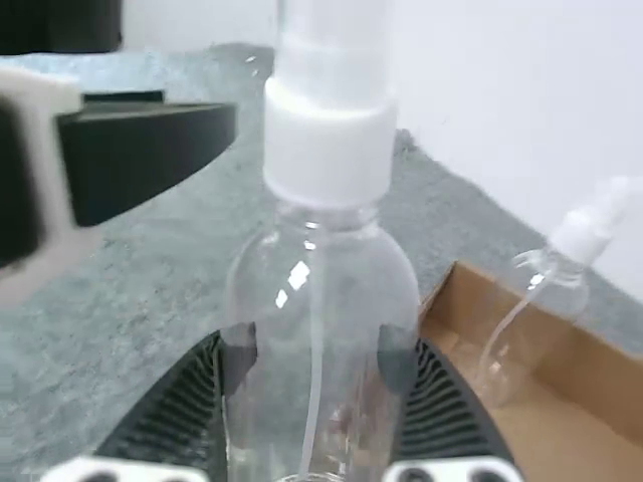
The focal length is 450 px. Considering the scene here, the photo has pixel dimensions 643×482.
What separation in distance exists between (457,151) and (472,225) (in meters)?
0.10

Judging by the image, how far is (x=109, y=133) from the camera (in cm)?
11.3

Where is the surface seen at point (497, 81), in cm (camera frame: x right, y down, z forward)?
(15.7, -15.2, 43.2)

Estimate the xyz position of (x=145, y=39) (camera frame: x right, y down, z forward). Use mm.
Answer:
(-391, -422, 949)

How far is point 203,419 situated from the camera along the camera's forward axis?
0.09 m

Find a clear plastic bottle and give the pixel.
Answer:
[322, 281]

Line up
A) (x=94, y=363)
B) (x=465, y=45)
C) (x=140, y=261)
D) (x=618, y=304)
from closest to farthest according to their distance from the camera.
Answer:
1. (x=94, y=363)
2. (x=140, y=261)
3. (x=618, y=304)
4. (x=465, y=45)

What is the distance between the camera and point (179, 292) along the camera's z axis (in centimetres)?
28.6

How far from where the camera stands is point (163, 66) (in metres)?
0.53

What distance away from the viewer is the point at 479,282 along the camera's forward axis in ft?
0.94

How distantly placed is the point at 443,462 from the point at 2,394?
0.23 metres

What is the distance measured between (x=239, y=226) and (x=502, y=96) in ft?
0.91

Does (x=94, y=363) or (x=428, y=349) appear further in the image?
(x=94, y=363)

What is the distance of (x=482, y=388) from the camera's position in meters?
0.28

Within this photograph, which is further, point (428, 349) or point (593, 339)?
point (593, 339)

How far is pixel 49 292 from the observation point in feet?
0.87

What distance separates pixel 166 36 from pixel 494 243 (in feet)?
2.52

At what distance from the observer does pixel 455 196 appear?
0.46m
